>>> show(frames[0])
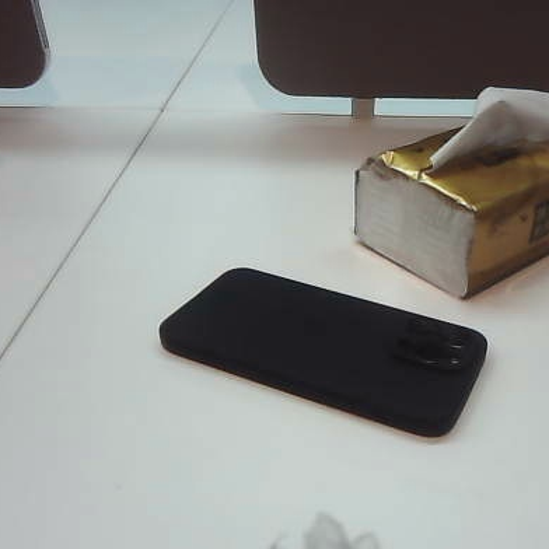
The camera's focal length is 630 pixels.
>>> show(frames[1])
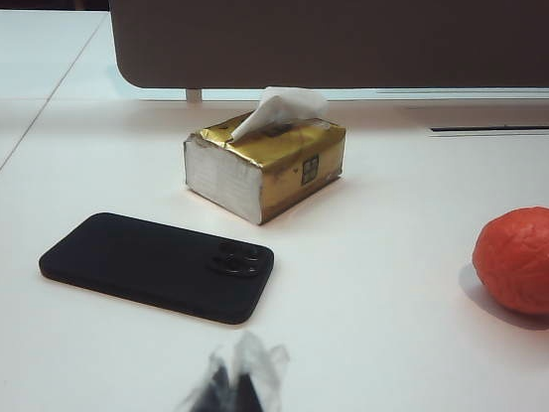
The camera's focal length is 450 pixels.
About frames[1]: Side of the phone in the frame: left.
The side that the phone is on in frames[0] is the right.
